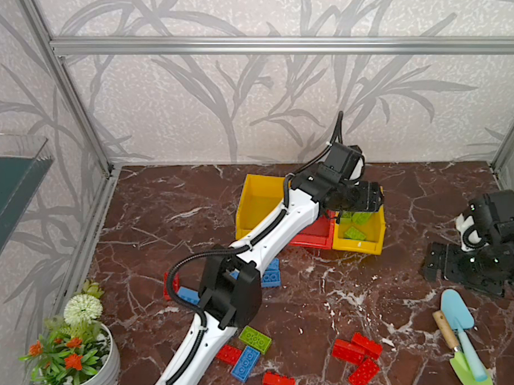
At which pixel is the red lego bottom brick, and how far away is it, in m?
(271, 380), 0.814 m
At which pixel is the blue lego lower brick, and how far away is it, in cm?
(245, 365), 84.5 cm
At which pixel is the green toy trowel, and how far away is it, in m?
(459, 361), 0.859 m
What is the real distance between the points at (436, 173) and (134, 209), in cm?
86.9
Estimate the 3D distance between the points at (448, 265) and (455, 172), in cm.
61.9
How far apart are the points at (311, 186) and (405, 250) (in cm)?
41.0
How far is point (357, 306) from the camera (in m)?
0.948
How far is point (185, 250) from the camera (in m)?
1.050
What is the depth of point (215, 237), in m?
1.067
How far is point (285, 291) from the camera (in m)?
0.971
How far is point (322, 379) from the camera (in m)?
0.844
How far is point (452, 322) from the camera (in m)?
0.920
